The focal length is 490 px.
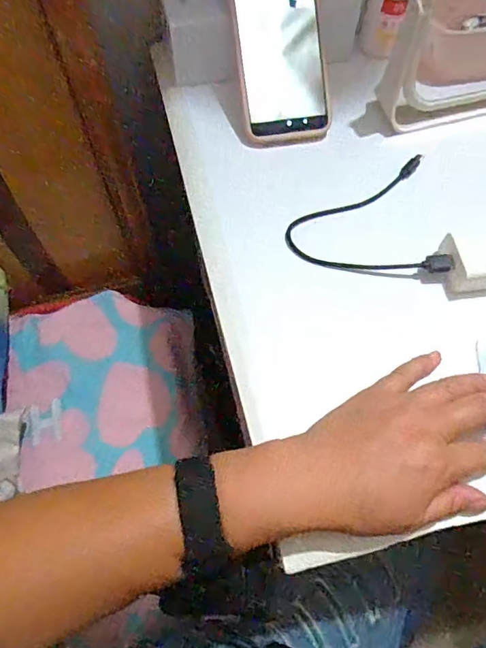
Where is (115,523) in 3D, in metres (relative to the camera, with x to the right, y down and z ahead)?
(-0.078, 0.122, 0.299)

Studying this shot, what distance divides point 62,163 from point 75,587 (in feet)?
1.77

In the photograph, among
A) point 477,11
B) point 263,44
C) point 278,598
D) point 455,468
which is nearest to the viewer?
point 455,468

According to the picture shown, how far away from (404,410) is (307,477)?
7.8 centimetres

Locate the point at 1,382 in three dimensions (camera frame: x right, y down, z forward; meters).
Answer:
(-0.298, 0.073, 0.603)

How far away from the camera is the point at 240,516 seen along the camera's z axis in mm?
270

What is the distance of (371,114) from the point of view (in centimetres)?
47.9

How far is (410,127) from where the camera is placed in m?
0.47

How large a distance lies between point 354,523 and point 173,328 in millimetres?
468

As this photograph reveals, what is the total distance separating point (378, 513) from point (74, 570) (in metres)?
0.18

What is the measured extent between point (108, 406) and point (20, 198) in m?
0.29

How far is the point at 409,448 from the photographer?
0.945 feet

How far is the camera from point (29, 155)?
0.61 m

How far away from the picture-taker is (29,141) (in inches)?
23.88

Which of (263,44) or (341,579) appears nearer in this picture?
(263,44)

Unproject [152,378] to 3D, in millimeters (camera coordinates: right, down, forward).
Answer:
(-120, 73, 646)

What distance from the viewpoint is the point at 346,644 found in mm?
495

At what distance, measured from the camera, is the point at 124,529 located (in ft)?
0.99

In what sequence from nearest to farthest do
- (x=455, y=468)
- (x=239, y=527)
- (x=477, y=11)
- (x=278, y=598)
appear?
(x=239, y=527)
(x=455, y=468)
(x=278, y=598)
(x=477, y=11)

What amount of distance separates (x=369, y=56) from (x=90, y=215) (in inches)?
16.63

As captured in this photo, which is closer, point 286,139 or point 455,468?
point 455,468

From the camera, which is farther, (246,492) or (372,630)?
(372,630)

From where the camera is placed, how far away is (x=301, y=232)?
411mm
